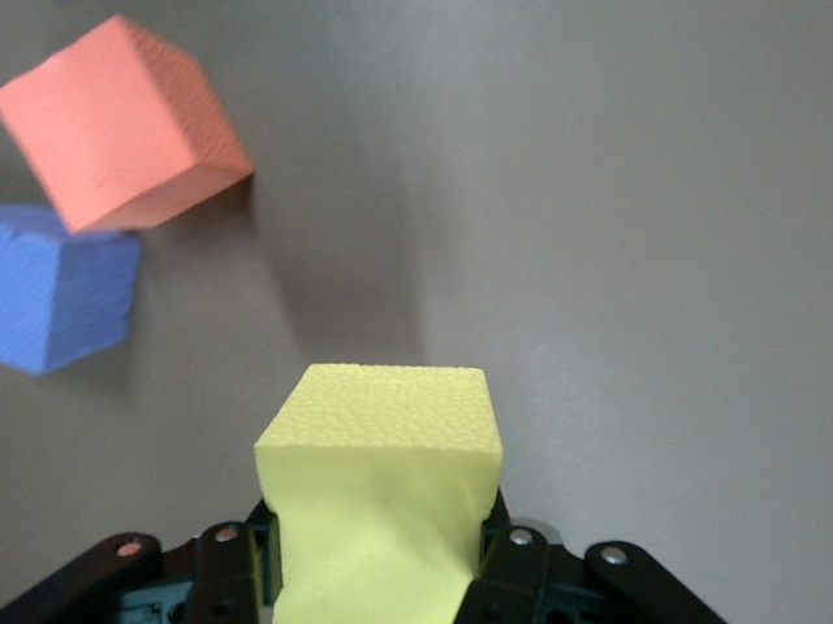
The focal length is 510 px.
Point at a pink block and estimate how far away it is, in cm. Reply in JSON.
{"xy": [120, 126], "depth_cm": 19.4}
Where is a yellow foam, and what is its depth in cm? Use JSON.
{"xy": [378, 458], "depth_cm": 11.6}
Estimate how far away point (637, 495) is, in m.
0.28
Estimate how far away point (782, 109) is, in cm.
23.6
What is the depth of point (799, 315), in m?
0.26
